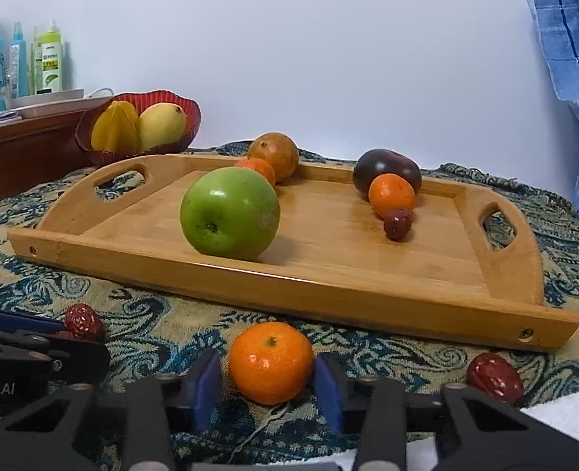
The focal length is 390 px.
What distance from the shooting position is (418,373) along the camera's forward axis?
0.577ft

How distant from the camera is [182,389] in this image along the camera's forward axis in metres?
0.094

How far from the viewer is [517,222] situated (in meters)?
0.256

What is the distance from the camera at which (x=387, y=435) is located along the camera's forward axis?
0.067m

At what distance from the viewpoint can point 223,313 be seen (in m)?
0.215

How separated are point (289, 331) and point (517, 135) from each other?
74.0 centimetres

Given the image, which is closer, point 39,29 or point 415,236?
point 415,236

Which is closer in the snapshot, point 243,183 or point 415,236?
point 243,183

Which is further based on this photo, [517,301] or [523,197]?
[523,197]

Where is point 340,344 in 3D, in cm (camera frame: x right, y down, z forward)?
(2.6, 5.5, 19.5)

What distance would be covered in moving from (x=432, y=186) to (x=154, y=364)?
335 mm

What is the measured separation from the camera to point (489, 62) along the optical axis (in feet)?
2.147

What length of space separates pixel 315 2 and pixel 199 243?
2.183 feet

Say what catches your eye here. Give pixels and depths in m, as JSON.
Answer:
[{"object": "mandarin", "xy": [271, 363], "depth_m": 0.154}]

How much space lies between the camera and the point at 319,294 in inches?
7.83

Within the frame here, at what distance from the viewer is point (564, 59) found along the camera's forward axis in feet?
1.850

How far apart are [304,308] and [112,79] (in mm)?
861

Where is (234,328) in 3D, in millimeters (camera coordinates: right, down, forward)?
(-29, 49, 203)
